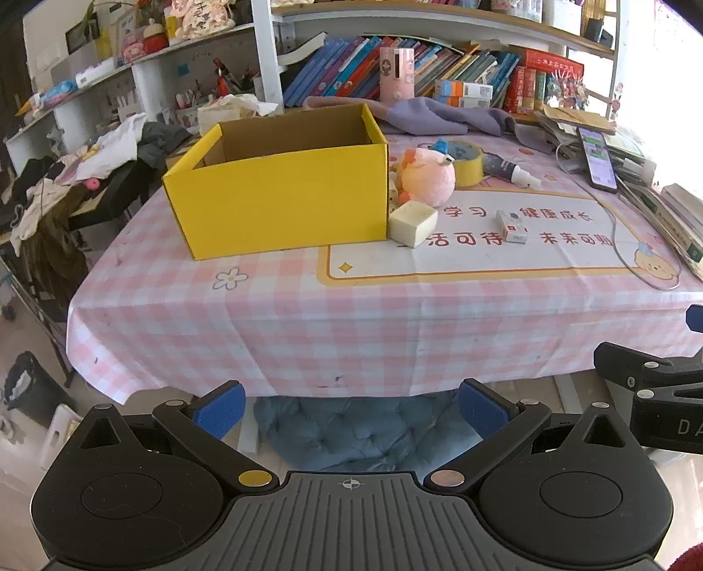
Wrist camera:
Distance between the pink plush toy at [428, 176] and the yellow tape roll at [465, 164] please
Roughly 0.096m.
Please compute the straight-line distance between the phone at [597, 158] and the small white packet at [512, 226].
Roughly 0.397m.
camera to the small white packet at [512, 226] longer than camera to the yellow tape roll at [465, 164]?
No.
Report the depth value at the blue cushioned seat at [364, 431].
Roughly 0.880m.
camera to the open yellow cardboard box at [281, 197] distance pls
Roughly 0.319m.
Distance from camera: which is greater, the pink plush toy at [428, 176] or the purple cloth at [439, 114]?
The purple cloth.
